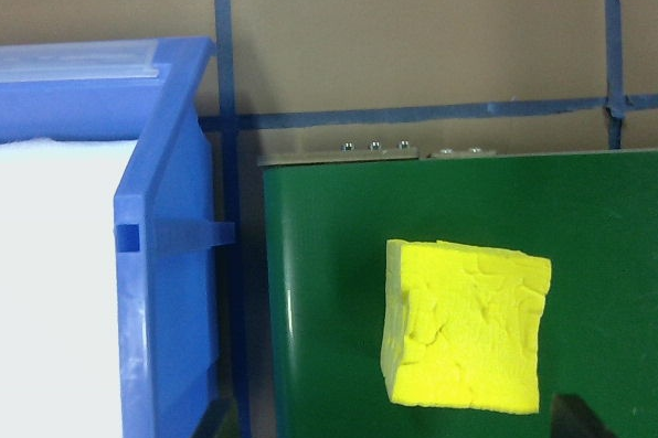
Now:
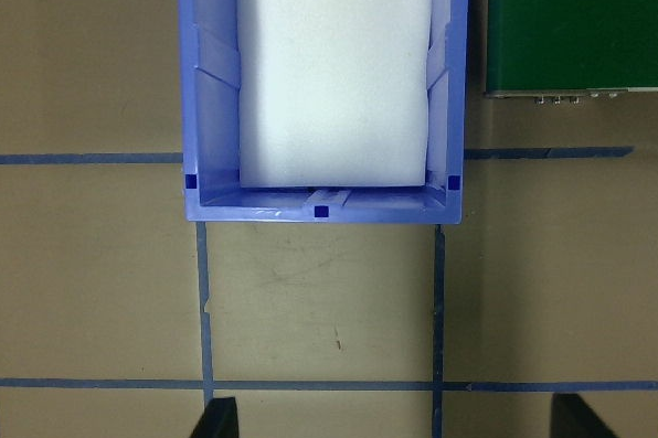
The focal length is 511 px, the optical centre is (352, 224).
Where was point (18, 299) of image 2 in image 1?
out of view
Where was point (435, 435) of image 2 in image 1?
out of view
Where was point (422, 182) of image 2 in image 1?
out of view
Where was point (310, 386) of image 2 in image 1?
out of view
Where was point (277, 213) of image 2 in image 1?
out of view
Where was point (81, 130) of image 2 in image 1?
out of view
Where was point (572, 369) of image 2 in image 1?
out of view
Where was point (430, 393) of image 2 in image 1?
out of view
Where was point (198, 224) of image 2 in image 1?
out of view
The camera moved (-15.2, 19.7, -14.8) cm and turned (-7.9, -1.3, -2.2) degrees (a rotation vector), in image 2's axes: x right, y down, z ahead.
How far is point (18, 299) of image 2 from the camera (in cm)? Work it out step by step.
Same point in image 1: out of view, so can't triangulate
Estimated depth ≈ 53.3 cm
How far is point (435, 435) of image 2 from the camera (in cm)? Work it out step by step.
Same point in image 1: out of view, so can't triangulate
Estimated depth ≈ 53.2 cm
